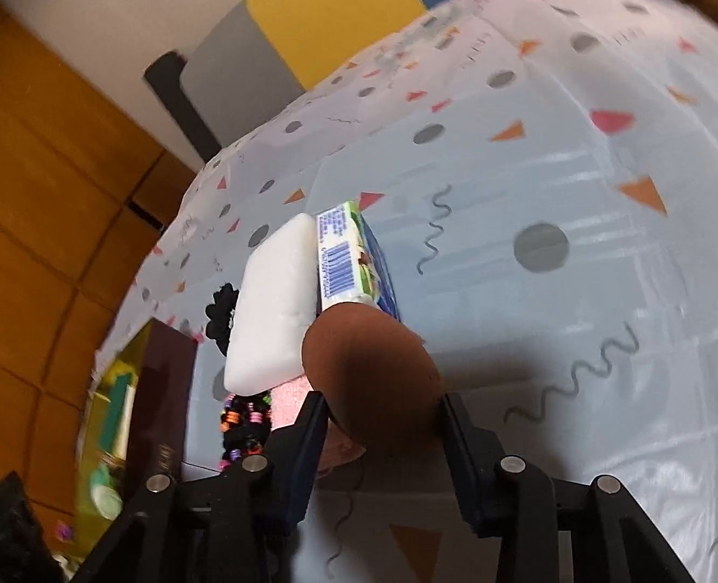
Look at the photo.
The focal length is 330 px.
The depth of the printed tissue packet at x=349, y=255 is 15 cm.
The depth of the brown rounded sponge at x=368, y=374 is 11 cm.
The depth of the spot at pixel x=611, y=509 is 5 cm.
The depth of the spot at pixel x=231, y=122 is 89 cm.
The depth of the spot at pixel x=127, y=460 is 18 cm.
